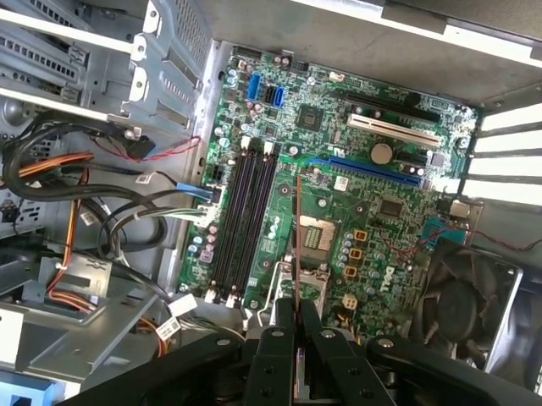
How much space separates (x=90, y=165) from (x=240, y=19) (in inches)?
7.54

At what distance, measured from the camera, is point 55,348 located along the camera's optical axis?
0.691ft

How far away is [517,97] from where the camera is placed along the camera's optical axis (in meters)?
0.27

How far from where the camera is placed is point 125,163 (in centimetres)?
32.6

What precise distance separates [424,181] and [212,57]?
0.24 metres

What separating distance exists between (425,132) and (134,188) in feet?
0.93

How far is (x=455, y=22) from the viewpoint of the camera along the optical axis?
6.31 inches

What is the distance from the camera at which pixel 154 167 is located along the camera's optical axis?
1.072 ft

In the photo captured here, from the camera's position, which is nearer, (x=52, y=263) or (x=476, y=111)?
(x=52, y=263)

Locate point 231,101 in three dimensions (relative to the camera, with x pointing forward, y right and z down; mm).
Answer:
(310, -37, -98)

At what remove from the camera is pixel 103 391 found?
0.08m

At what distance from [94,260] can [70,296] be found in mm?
63

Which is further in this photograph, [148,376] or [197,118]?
[197,118]

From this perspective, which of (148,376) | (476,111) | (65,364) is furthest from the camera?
(476,111)

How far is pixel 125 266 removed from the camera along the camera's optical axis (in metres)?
0.29

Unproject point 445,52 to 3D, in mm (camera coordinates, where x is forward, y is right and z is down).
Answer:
(233, 123, -108)

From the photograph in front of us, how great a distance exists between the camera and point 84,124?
228 millimetres

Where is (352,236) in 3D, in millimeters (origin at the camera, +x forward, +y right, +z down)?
(320, 77, 28)

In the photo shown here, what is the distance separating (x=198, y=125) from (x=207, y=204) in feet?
0.25

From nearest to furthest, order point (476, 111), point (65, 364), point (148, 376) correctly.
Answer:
1. point (148, 376)
2. point (65, 364)
3. point (476, 111)

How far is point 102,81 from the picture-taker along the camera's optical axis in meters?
0.32

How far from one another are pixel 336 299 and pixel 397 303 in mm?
63
